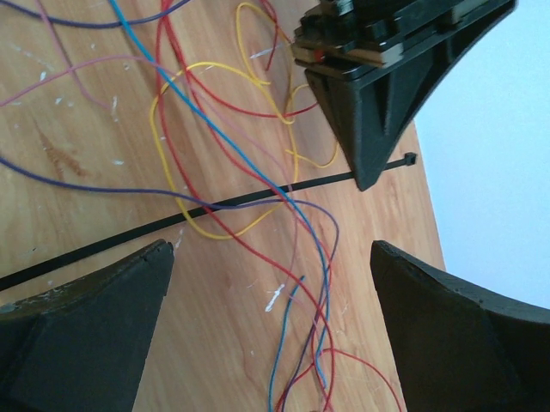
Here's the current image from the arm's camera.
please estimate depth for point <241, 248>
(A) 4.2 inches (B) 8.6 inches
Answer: (B) 8.6 inches
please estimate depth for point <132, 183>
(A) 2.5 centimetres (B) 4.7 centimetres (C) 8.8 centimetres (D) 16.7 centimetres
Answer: (D) 16.7 centimetres
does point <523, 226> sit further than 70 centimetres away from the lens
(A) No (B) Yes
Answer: (A) No
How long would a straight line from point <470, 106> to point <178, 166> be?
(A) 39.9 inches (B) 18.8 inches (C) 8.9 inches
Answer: (B) 18.8 inches
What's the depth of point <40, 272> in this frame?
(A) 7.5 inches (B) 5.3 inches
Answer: (B) 5.3 inches
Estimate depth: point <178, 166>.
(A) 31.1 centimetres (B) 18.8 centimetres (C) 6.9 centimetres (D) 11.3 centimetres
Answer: (B) 18.8 centimetres
